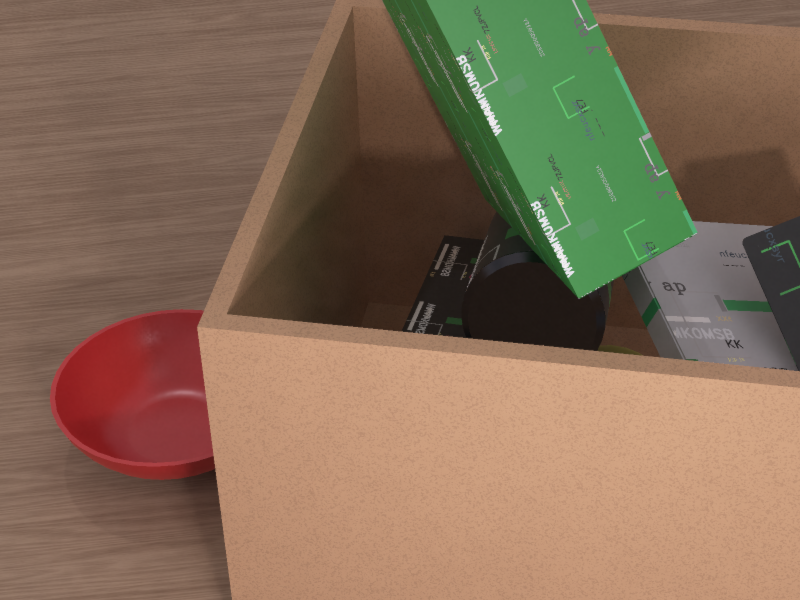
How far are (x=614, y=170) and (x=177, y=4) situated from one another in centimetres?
74.2

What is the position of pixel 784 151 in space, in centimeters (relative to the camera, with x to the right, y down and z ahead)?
(22.0, -8.5, 107.5)

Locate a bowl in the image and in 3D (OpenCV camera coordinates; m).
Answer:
[138,397], at (-0.158, 0.059, 1.138)

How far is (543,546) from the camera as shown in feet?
2.945

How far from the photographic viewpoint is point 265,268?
922 millimetres

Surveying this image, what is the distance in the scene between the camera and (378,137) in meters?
1.122

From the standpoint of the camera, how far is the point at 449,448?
2.850 feet

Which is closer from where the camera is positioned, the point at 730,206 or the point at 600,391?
the point at 600,391

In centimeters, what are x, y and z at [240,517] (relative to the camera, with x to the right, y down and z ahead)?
(-7.8, 10.7, 92.5)

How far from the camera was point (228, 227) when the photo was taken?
1.277 metres

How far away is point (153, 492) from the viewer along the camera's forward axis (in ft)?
3.547

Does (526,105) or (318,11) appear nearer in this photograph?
(526,105)

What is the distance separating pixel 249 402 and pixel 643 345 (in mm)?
365

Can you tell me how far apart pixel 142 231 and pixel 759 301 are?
0.465 m

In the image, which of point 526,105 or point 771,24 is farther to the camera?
point 771,24

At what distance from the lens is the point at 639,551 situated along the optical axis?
34.94 inches

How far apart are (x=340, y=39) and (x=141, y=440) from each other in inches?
10.44

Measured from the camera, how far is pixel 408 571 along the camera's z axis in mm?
927
